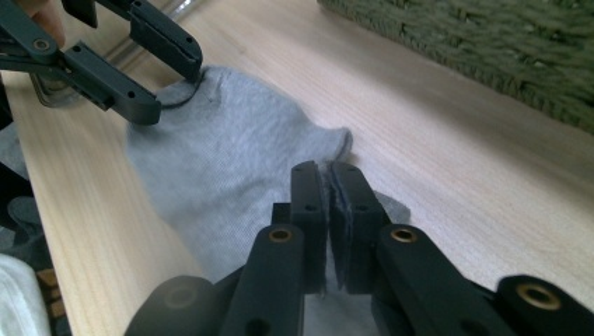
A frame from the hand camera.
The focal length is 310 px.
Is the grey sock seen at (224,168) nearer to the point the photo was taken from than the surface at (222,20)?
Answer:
Yes
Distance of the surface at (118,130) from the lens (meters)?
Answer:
0.185 m
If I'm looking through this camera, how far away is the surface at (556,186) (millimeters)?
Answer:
102 mm
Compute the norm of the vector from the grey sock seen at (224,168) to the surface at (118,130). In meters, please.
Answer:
0.095 m
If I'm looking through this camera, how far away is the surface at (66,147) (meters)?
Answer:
0.193 m
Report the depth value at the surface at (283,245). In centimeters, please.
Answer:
6.3 cm
